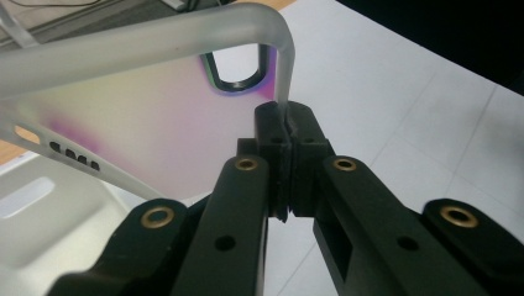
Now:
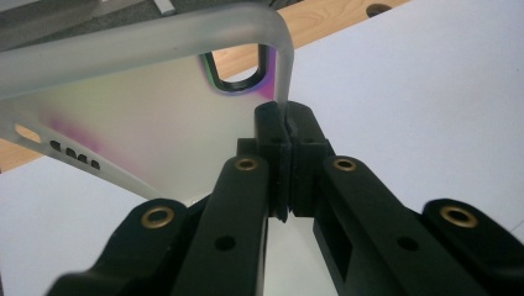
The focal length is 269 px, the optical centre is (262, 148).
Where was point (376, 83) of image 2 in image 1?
hidden
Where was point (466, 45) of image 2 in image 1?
[299, 57]
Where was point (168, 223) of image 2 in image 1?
on the gripper
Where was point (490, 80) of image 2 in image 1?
[319, 83]
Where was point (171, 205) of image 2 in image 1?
on the gripper
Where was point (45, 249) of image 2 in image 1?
out of view
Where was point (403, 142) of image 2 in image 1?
hidden
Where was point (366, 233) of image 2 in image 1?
on the gripper
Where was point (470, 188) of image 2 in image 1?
hidden
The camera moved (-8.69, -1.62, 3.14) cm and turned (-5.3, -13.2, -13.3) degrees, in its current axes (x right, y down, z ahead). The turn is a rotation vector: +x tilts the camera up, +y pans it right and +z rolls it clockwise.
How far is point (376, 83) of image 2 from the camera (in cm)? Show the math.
In image 1: hidden, so can't triangulate
Depth ≈ 33.2 cm
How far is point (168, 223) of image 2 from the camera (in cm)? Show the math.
In image 1: it moves with the camera, so can't triangulate
Depth ≈ 6.1 cm
